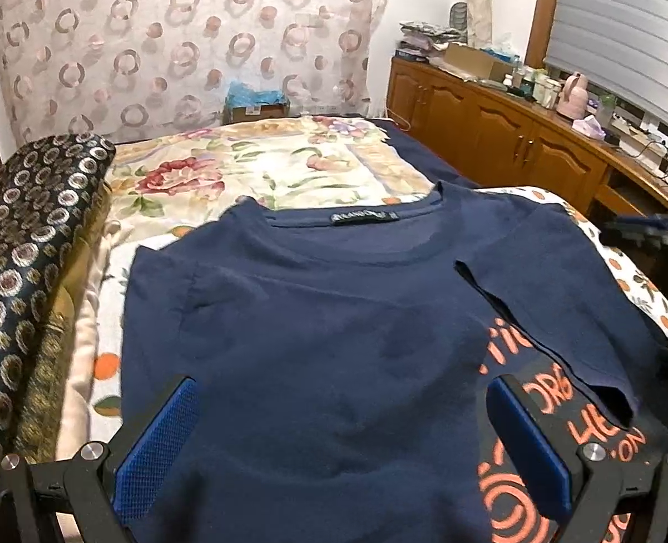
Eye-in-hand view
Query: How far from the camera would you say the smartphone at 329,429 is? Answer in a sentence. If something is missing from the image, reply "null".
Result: null
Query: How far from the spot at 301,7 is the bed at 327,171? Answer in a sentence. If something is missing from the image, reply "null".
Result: The estimated distance from the spot at 301,7 to the bed at 327,171 is 124.3 centimeters.
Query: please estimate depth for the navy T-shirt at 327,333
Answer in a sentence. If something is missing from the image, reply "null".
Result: The picture puts the navy T-shirt at 327,333 at a depth of 19.6 centimeters.
